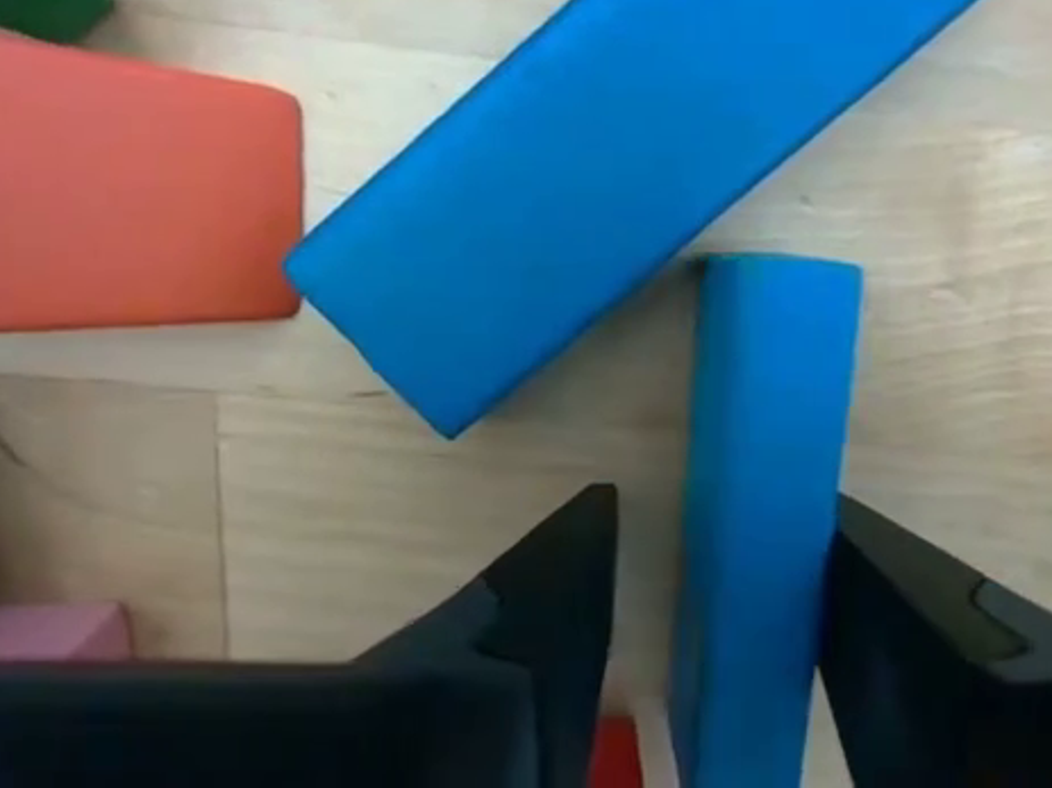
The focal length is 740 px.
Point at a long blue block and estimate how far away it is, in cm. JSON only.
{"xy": [689, 69], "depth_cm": 8.3}
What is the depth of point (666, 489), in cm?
11.2
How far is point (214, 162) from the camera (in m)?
0.087
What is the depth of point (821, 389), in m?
0.082
